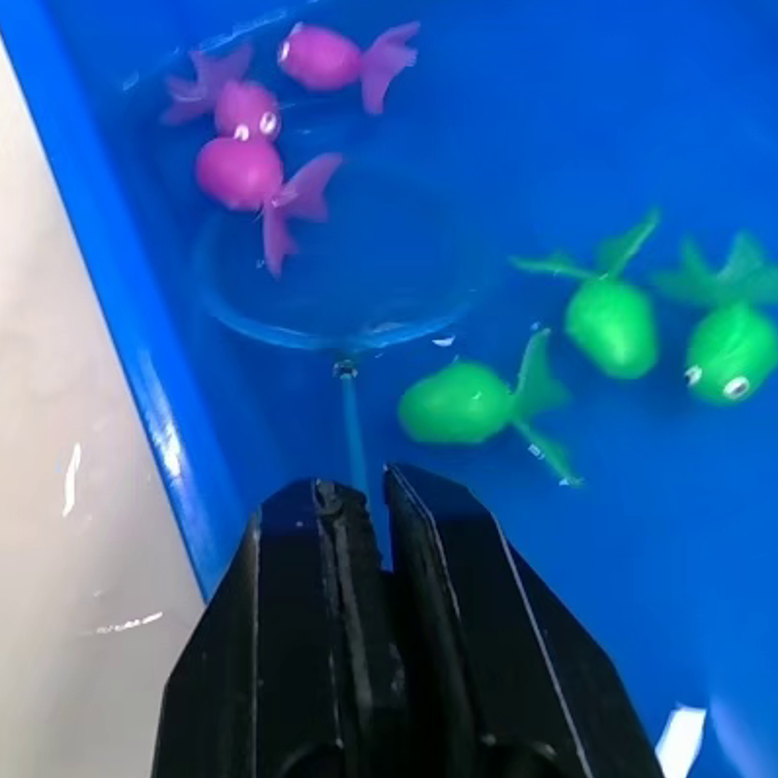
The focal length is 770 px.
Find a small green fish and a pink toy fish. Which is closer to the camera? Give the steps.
Small green fish: at (734, 354), depth ≈ 15.5 cm
Pink toy fish: at (321, 59), depth ≈ 20.1 cm
Depths: 15.5 < 20.1
Closer to the camera: small green fish
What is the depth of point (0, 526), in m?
0.209
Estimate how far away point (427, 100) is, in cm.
20.3
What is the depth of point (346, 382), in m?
0.173
